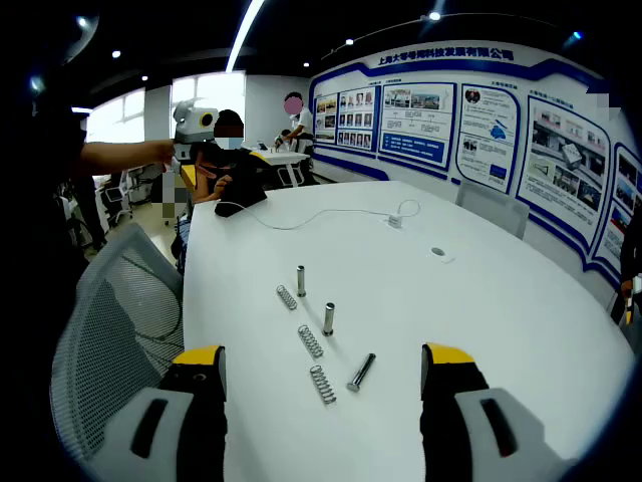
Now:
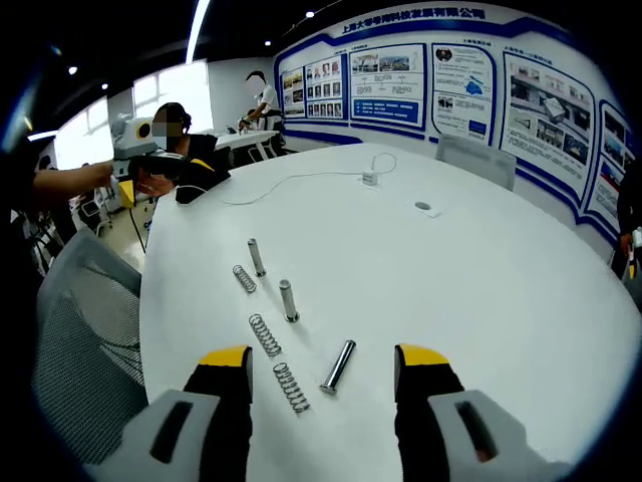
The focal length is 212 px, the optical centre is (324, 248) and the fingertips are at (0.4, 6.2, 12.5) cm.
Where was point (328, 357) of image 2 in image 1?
[353, 365]
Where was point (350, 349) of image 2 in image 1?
[371, 359]
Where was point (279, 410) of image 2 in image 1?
[311, 401]
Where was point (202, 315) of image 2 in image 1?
[247, 322]
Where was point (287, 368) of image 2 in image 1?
[321, 369]
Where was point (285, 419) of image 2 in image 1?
[315, 408]
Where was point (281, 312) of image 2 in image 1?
[319, 327]
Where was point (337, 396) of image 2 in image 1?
[360, 393]
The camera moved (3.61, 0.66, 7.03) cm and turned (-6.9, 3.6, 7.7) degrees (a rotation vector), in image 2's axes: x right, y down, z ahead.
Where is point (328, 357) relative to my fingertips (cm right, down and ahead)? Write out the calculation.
Same point in image 1: (353, 365)
Lens distortion: too large to triangulate
Estimated depth ≈ 19.3 cm
Right of the camera ≈ 0.4 cm
Down from the camera ≈ 11.0 cm
From the fingertips = (right, down, depth) - fingertips = (0.4, 11.0, 19.3) - (0.4, 6.2, 12.5) = (0.0, 4.8, 6.8) cm
Between the fingers? no
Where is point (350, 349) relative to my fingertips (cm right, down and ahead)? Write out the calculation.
Same point in image 1: (371, 359)
Lens distortion: too large to triangulate
Estimated depth ≈ 19.4 cm
Right of the camera ≈ 2.6 cm
Down from the camera ≈ 10.1 cm
From the fingertips = (right, down, depth) - fingertips = (2.6, 10.1, 19.4) - (0.4, 6.2, 12.5) = (2.2, 3.9, 6.9) cm
Between the fingers? no
